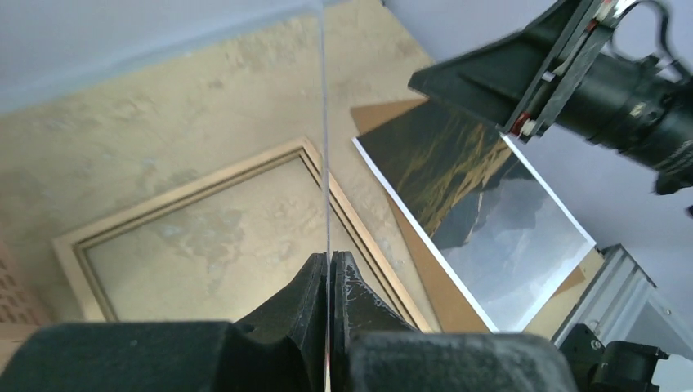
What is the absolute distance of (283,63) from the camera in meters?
0.59

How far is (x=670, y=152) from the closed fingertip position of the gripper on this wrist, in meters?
0.24

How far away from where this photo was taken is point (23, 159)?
16.62 inches

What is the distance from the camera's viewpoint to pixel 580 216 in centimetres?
68.6

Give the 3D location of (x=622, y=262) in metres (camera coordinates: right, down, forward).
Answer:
(0.507, 0.118, 0.651)

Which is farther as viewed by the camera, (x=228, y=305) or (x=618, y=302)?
(x=618, y=302)

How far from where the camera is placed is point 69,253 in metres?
0.39

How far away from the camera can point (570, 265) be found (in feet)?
2.02

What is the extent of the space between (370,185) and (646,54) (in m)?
0.43

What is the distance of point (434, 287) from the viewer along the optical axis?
520 mm

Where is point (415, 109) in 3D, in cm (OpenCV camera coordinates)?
(11.6, -16.5, 64.0)

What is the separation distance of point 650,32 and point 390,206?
0.42 metres

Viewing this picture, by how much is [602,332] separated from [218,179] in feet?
2.15

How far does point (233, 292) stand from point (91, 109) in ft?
1.03

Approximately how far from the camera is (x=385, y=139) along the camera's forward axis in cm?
59.4

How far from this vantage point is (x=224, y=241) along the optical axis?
457 millimetres

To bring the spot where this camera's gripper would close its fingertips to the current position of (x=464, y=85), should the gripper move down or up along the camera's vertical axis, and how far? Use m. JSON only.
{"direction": "up", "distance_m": 0.104}

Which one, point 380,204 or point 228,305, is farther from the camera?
point 380,204

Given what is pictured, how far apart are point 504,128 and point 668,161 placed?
11.4cm

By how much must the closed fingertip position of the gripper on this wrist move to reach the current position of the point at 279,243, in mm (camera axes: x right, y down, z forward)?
(-91, 35, 330)

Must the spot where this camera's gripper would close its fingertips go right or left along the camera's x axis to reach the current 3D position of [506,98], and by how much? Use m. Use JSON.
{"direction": "right", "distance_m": 0.110}

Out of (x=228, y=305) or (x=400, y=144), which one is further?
(x=400, y=144)

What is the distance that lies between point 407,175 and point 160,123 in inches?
14.86

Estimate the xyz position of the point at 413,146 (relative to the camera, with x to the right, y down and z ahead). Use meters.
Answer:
(0.106, -0.091, 0.605)

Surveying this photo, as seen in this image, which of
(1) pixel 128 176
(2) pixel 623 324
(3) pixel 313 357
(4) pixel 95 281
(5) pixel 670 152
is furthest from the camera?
(2) pixel 623 324

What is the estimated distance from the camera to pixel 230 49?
572 mm

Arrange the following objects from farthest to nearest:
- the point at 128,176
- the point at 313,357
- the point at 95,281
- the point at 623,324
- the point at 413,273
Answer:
the point at 623,324
the point at 413,273
the point at 128,176
the point at 95,281
the point at 313,357
